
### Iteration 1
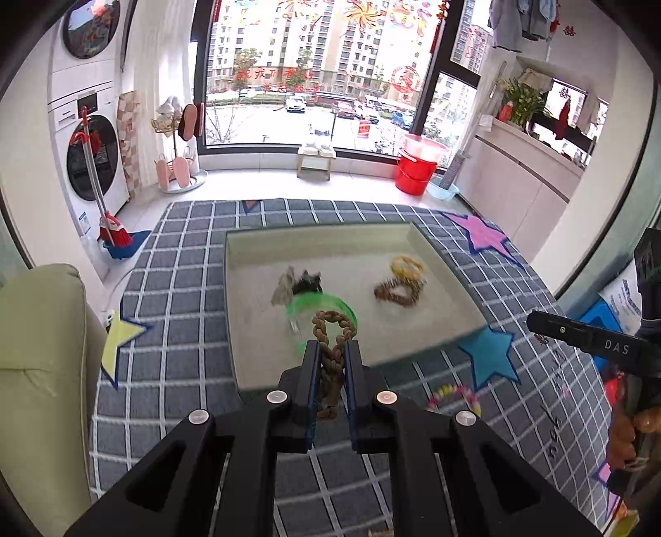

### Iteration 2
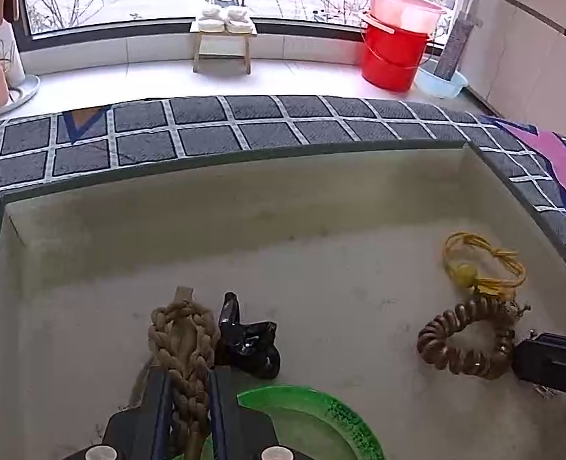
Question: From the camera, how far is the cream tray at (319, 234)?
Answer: about 21.0cm

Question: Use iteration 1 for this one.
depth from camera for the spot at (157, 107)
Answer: about 107.0cm

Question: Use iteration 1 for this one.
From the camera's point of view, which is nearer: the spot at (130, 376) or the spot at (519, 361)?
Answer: the spot at (130, 376)

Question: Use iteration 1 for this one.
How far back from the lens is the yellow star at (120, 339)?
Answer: about 20.4cm

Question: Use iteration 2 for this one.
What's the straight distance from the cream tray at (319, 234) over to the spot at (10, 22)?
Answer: about 162.8cm

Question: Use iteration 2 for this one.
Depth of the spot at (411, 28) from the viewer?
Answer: about 159.4cm

